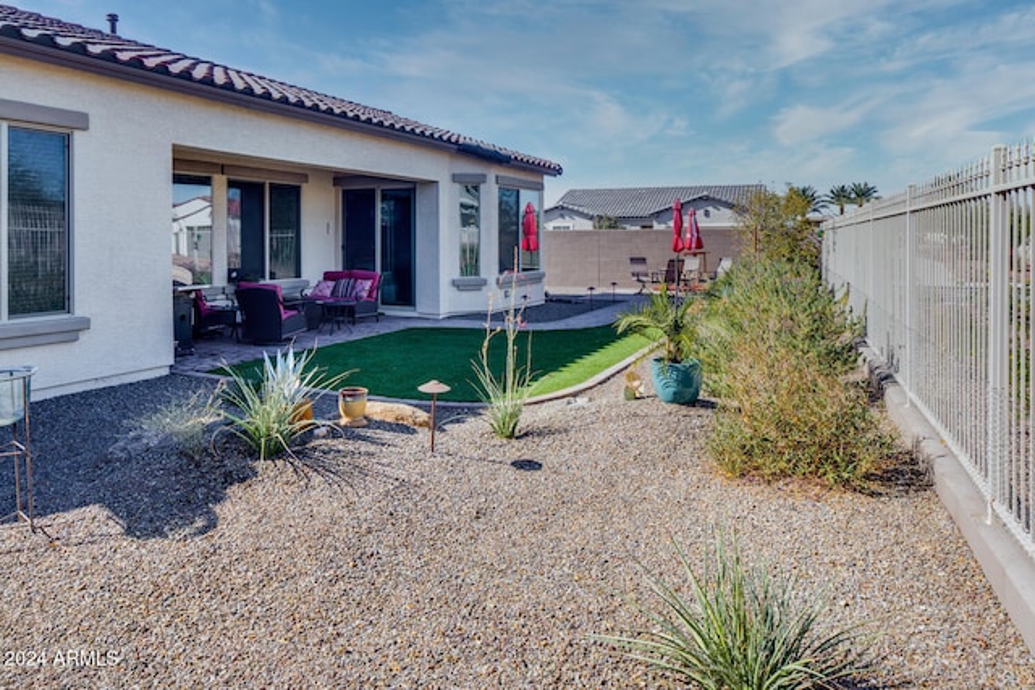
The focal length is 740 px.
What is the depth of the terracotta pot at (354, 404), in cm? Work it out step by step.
Endpoints: (353, 386), (353, 426)
True size ≈ 37.6 cm
Size in pixels = 426 - 386 = 40 px
Depth = focal length · true size / size in pixels = 740 · 37.6 / 40 = 695.6 cm
